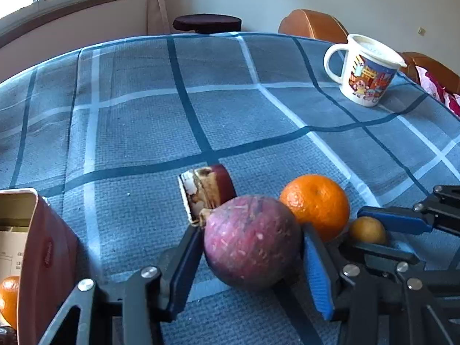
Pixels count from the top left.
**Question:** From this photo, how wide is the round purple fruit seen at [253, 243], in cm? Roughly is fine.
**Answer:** Probably around 5 centimeters.

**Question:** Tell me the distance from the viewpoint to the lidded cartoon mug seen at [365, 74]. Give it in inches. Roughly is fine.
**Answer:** The lidded cartoon mug seen at [365, 74] sits about 11 inches away.

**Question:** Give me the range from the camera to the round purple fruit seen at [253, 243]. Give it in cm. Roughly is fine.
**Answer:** 9 centimeters.

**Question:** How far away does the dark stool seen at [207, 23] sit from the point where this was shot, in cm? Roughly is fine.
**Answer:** Around 151 centimeters.

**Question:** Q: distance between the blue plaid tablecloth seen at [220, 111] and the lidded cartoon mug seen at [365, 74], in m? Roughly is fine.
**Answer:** About 0.22 meters.

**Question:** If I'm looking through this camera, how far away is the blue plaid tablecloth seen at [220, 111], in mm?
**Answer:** Its depth is about 232 millimeters.

